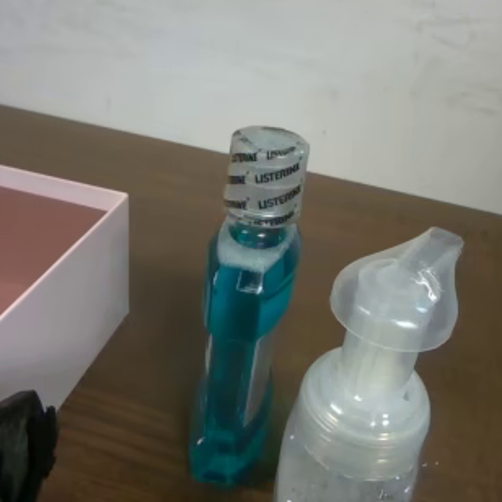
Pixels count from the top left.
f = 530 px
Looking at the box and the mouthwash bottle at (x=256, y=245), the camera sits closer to the mouthwash bottle.
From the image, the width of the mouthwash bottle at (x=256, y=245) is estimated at thirty-two millimetres.
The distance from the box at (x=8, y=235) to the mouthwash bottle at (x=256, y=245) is two hundred twenty-three millimetres.
